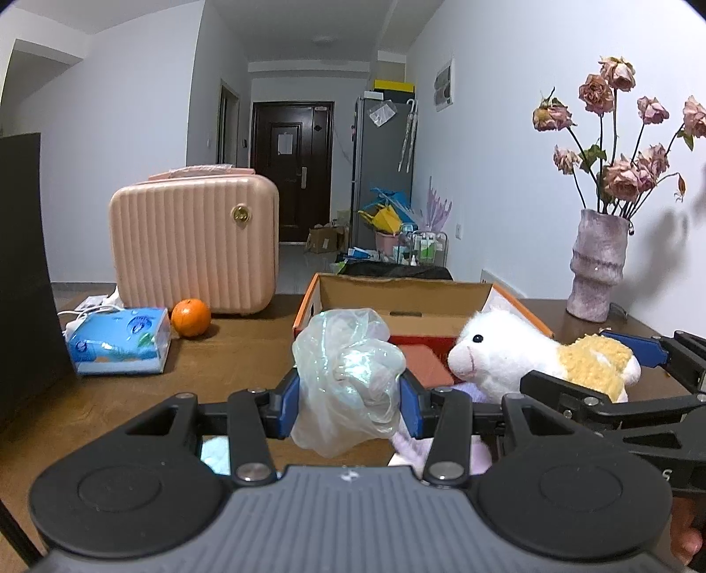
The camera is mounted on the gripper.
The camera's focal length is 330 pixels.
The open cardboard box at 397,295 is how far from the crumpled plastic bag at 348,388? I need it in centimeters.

Just about 46.8 centimetres.

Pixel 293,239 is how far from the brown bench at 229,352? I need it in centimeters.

Just about 451.2 centimetres.

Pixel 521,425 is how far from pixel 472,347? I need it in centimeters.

Just about 10.5 centimetres.

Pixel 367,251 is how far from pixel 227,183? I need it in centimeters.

Just about 256.4 centimetres.

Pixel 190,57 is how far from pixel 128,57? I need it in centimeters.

Just about 67.7 centimetres.

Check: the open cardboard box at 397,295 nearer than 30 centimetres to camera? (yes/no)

no

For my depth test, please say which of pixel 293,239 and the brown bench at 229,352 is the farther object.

Pixel 293,239 is the more distant one.

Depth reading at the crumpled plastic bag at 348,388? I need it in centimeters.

Its depth is about 11.9 centimetres.

